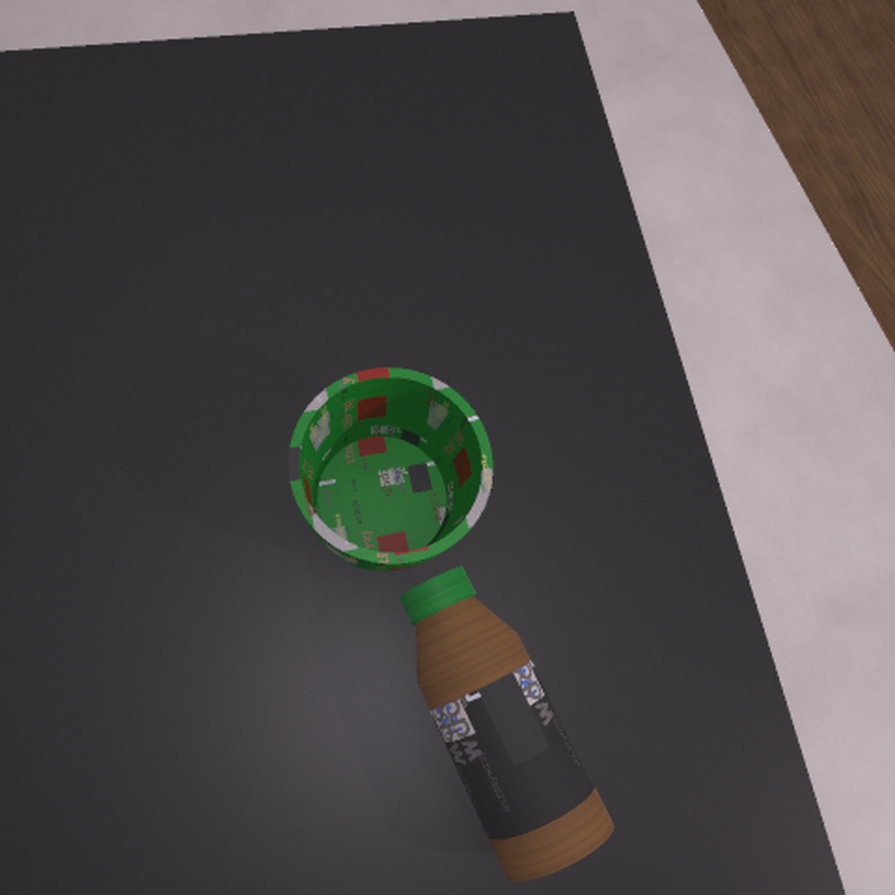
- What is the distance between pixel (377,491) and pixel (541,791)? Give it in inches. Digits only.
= 6
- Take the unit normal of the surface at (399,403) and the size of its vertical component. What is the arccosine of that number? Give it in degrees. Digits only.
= 84
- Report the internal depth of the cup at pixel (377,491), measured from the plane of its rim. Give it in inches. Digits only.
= 2
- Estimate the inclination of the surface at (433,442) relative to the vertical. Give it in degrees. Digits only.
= 8
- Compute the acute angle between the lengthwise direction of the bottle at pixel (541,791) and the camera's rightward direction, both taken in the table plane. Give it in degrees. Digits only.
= 63
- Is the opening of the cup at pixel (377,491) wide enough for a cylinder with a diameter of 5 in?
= no
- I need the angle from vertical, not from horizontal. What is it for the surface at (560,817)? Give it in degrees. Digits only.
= 87
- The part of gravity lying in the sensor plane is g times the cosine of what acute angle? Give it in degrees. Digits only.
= 70
